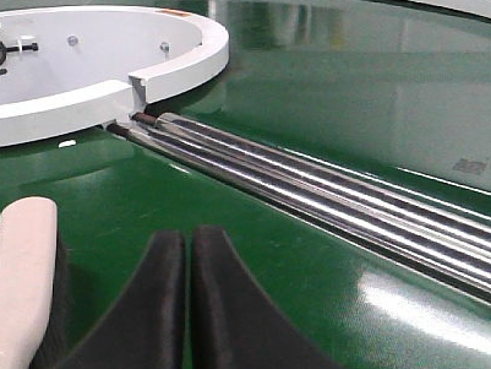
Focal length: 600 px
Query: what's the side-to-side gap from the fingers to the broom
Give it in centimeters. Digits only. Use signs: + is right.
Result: -8
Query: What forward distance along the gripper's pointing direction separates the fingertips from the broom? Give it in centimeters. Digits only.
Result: 15
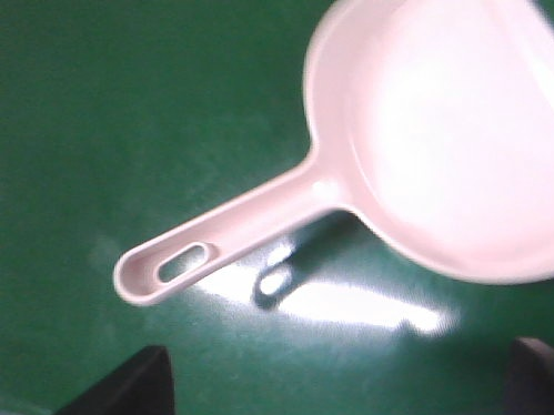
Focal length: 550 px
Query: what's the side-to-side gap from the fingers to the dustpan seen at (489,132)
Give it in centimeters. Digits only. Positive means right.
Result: 10
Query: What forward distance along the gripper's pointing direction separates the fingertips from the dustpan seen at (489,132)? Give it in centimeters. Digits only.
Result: 24
